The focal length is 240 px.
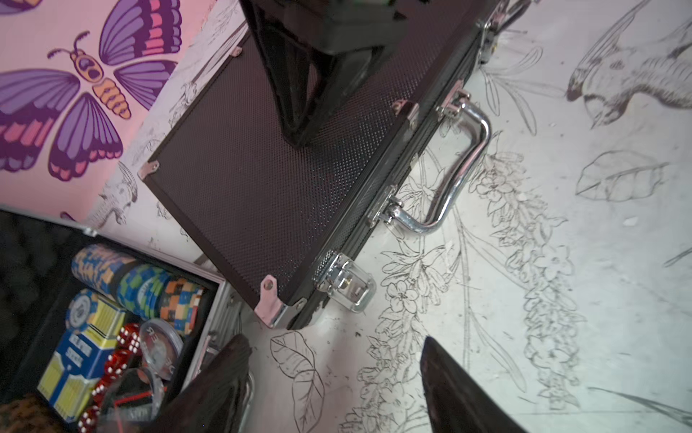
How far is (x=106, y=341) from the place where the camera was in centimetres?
22.5

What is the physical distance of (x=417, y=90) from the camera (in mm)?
158

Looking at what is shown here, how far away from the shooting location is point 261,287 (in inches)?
5.73

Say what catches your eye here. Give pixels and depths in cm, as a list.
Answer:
- latch [344, 285]: 16.1 cm
- medium black metal-trimmed case [243, 195]: 17.8 cm
- chrome handle [460, 169]: 18.8 cm

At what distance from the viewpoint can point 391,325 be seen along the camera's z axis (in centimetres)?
17.3

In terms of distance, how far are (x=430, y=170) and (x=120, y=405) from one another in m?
0.313

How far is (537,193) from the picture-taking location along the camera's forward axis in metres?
0.171

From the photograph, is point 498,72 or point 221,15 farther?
point 221,15

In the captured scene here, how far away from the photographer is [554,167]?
0.568ft

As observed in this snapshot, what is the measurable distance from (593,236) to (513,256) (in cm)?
4.6

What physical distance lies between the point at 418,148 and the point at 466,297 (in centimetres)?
10.8

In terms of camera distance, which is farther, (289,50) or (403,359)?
(403,359)

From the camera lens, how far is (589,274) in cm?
14.8

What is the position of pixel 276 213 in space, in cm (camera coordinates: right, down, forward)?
(-4.0, 0.1, 16.3)

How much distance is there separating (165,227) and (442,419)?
0.314 meters

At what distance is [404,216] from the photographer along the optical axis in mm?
173

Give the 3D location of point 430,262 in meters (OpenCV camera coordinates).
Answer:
(0.071, 0.035, 0.179)

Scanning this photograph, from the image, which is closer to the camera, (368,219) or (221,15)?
(368,219)
